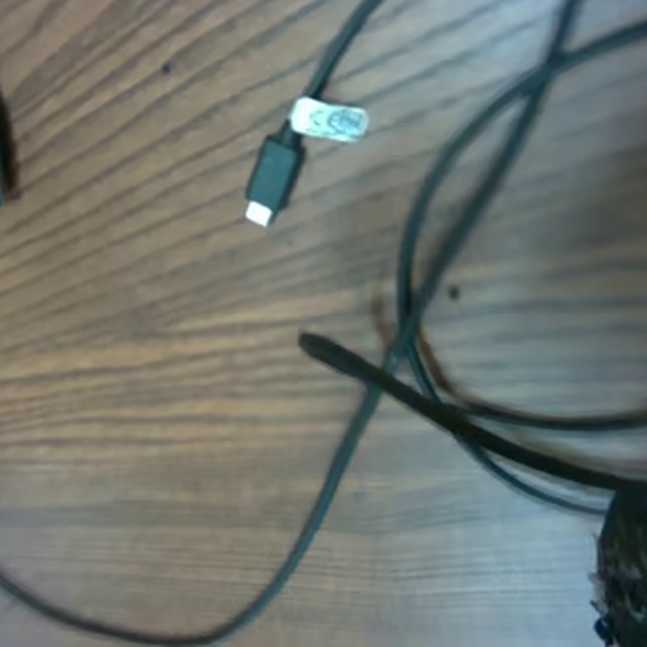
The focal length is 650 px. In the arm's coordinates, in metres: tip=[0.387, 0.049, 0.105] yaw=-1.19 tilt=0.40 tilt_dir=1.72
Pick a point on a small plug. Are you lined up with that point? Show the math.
Small plug: at (278, 163)
Spot straight below the gripper: (437, 290)
Offset right in the picture ≈ -0.050 m
Offset up in the picture ≈ 0.035 m
Picture right, in the arm's axes = (cos(yaw), sin(yaw)) = (cos(-1.19), sin(-1.19)) = (0.372, -0.928)
Picture up, in the arm's axes = (-sin(yaw), cos(yaw)) = (0.928, 0.372)
Move = offset right × picture right + offset up × picture up = -0.050 × (0.372, -0.928) + 0.035 × (0.928, 0.372) = (0.014, 0.059) m
Target = tip + move = (0.387, 0.049) + (0.014, 0.059) = (0.401, 0.108) m
Length of the move = √(0.014² + 0.059²) = 0.061 m
Lined up (within 0.02 m)? 0.061 ≥ 0.02, so no
